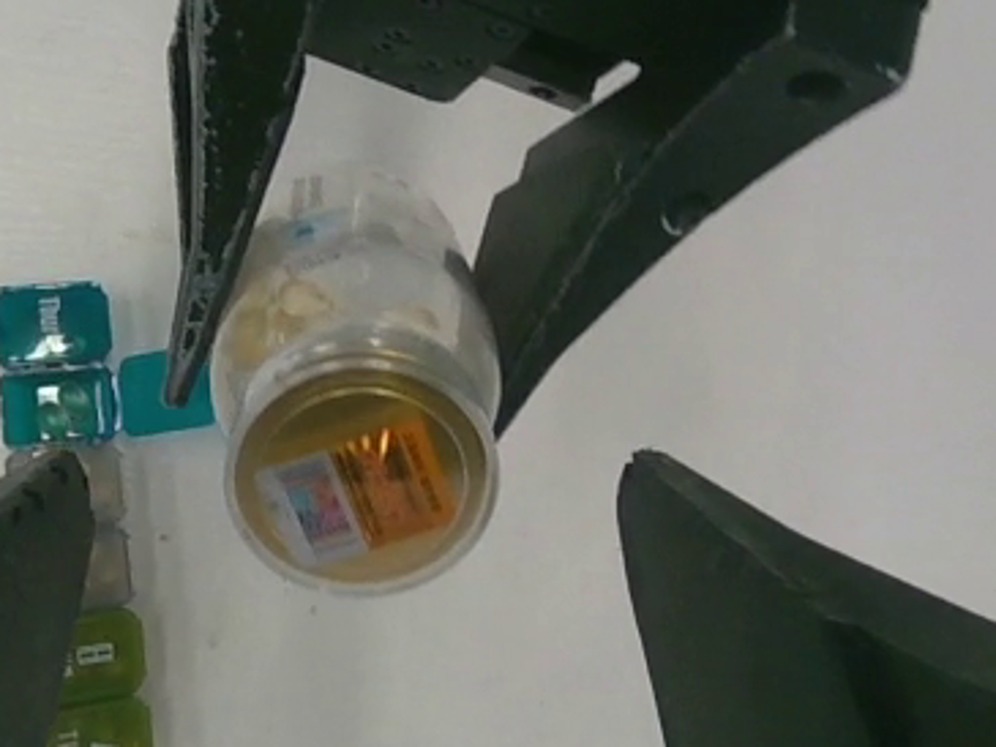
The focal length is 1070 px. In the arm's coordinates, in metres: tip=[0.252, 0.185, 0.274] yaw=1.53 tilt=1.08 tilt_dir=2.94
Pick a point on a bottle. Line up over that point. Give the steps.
Bottle: at (353, 358)
Where the gripper would land: (352, 477)
Offset right in the picture ≈ -0.002 m
Offset up in the picture ≈ 0.017 m
Picture right, in the arm's axes = (cos(yaw), sin(yaw)) = (cos(1.53), sin(1.53)) = (0.041, 0.999)
Picture up, in the arm's axes = (-sin(yaw), cos(yaw)) = (-0.999, 0.041)
Move = offset right × picture right + offset up × picture up = -0.002 × (0.041, 0.999) + 0.017 × (-0.999, 0.041) = (-0.017, -0.001) m
Goal = tip + move = (0.252, 0.185) + (-0.017, -0.001) = (0.235, 0.184) m
Length of the move = √((-0.017)² + (-0.001)²) = 0.017 m
Lined up to begin with (within 0.02 m)? 0.017 < 0.02, so yes
